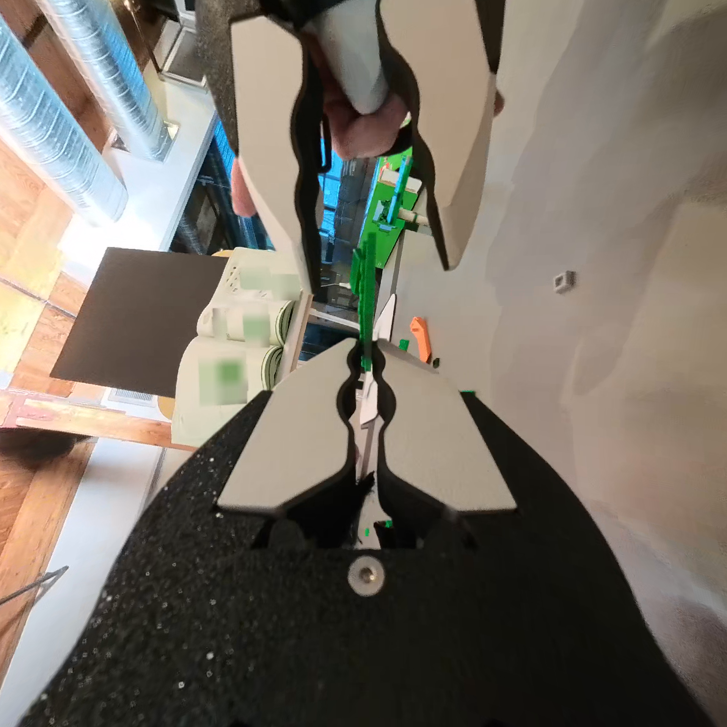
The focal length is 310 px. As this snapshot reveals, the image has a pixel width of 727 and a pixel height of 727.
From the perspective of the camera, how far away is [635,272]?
0.370 feet

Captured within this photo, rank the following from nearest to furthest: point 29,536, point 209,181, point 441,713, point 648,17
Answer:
point 441,713, point 648,17, point 29,536, point 209,181

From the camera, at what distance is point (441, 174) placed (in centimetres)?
9.6

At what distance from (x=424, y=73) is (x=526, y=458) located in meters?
0.12

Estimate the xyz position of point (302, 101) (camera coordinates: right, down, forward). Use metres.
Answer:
(-0.021, -0.090, 0.105)

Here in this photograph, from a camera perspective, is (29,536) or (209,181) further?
(209,181)

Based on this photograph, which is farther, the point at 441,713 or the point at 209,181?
the point at 209,181

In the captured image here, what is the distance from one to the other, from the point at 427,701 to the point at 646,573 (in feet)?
0.30

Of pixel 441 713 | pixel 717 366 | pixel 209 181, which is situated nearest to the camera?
pixel 441 713

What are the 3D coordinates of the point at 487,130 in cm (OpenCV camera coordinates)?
(3.8, -7.2, 9.5)

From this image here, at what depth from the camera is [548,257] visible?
16.2cm

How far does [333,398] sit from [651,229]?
0.13 meters

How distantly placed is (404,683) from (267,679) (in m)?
0.02

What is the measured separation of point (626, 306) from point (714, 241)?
2.8 cm

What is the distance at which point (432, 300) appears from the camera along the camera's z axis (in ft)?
1.12

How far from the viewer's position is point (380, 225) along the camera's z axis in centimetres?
60.8

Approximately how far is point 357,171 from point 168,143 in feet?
7.15

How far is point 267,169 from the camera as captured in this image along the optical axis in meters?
0.11

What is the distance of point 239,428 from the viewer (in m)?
0.08

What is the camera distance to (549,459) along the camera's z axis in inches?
5.23

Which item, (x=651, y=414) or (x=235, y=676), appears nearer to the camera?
(x=235, y=676)

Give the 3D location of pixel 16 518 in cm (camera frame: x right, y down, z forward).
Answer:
(-343.7, 153.0, 302.5)

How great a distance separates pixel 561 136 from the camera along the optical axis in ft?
0.57
